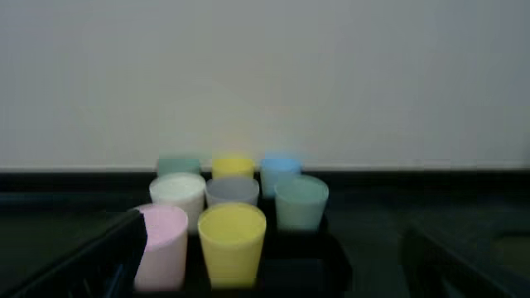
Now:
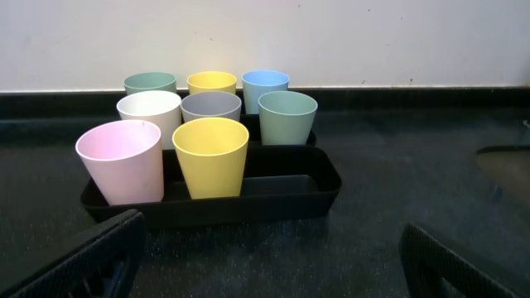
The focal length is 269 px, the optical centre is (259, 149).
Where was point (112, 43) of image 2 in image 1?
[149, 131]
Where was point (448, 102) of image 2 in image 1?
[456, 182]
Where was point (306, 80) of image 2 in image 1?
[320, 161]
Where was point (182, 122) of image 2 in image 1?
[205, 204]
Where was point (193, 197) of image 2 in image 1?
[213, 282]
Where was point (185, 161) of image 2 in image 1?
[208, 249]
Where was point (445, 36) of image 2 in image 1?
[444, 125]
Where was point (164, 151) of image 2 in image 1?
[189, 236]
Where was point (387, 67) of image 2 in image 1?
[392, 151]
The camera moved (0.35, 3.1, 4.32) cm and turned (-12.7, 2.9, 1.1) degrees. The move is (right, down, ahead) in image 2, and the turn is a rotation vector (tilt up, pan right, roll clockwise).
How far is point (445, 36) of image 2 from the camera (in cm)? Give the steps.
Match in image 1: (444, 125)
Lens distortion: small
Without the rotation = (444, 125) rotated by (12.7, -2.9, -1.1) degrees = (431, 61)
Disparity in y = 61 - 36 = 25 px
Pixels from centre = 61 - 149 = -88 px
Depth = (focal length * move down - pixels from centre * move ahead) / disparity = (269 * 3.1 - (-88) * 4.32) / 25 = (833.9 - (-380.16)) / 25 = 1214.06 / 25 = 48.6 cm
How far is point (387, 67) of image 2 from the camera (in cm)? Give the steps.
Match in image 1: (392, 151)
Lens distortion: small
Without the rotation = (392, 151) rotated by (12.7, -2.9, -1.1) degrees = (378, 89)
Disparity in y = 89 - 67 = 22 px
Pixels from centre = 89 - 149 = -60 px
Depth = (focal length * move down - pixels from centre * move ahead) / disparity = (269 * 3.1 - (-60) * 4.32) / 22 = (833.9 - (-259.2)) / 22 = 1093.1 / 22 = 49.7 cm
